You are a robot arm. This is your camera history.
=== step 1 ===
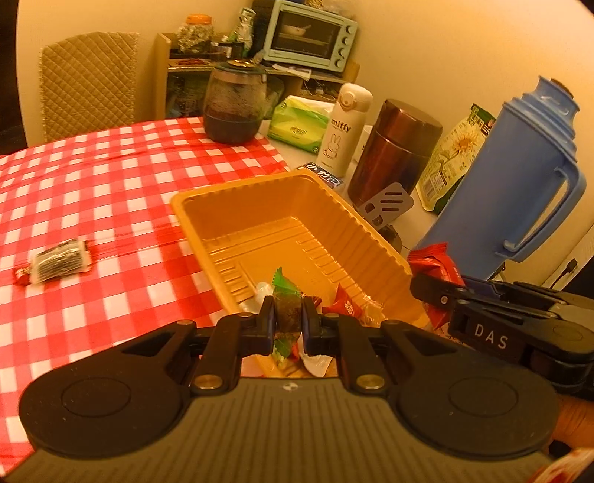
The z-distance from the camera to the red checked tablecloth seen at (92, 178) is 0.37 metres.
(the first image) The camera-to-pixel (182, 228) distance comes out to 0.26 metres.
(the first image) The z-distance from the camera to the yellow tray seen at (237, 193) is 0.34 metres.
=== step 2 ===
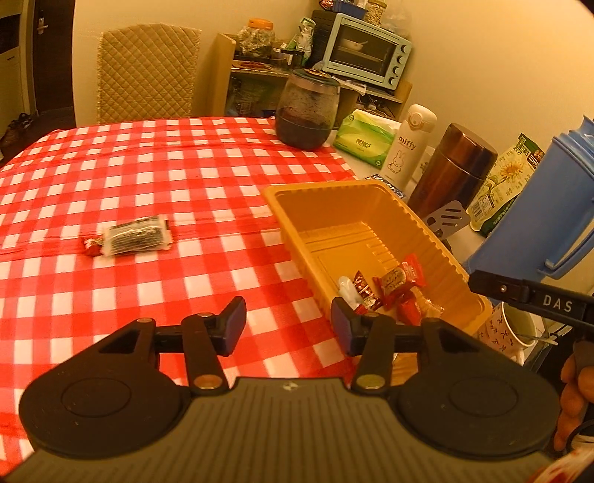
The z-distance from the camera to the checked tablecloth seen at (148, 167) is 0.41 metres.
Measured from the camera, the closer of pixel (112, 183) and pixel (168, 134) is pixel (112, 183).
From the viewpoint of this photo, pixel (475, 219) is 0.54 metres away.
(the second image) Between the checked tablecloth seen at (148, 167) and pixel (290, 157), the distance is 0.27 metres.
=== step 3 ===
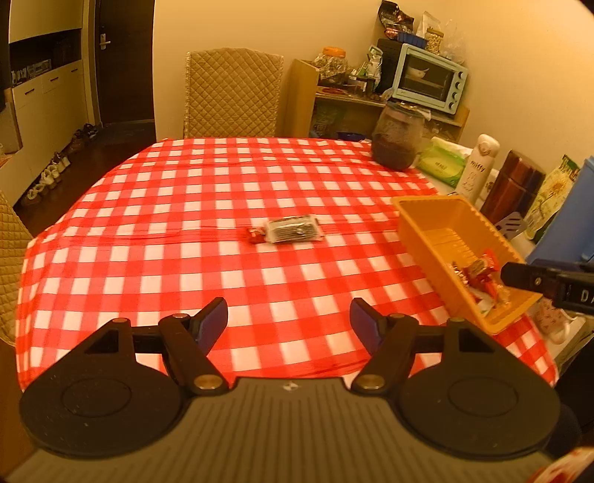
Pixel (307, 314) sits 0.32 metres from the camera.
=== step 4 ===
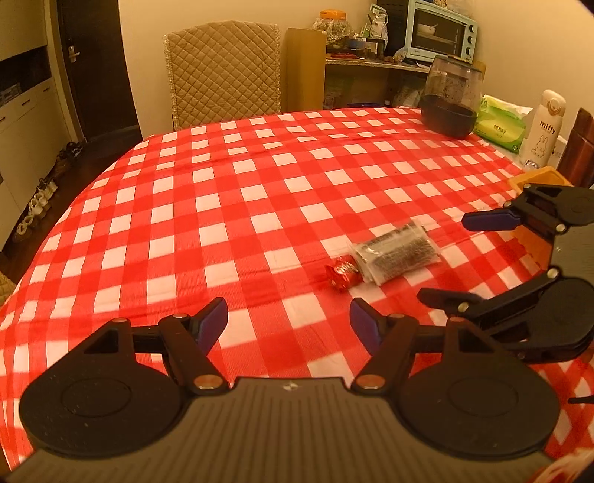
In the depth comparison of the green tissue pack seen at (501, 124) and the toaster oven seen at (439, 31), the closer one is the green tissue pack.
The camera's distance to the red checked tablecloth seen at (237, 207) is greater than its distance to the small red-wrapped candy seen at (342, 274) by 0.08 metres.
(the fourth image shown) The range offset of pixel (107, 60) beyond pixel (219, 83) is 0.92 metres.
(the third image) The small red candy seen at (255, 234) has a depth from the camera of 0.39 metres.
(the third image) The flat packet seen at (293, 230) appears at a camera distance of 0.40 metres.
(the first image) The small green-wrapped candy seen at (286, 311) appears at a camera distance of 0.13 metres.
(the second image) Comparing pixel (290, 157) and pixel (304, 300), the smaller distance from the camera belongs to pixel (304, 300).
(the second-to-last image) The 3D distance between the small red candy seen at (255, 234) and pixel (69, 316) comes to 0.28 metres.
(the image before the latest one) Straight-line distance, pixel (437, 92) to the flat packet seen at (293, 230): 1.30 metres.
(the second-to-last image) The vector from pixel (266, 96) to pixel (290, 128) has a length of 0.23 metres.
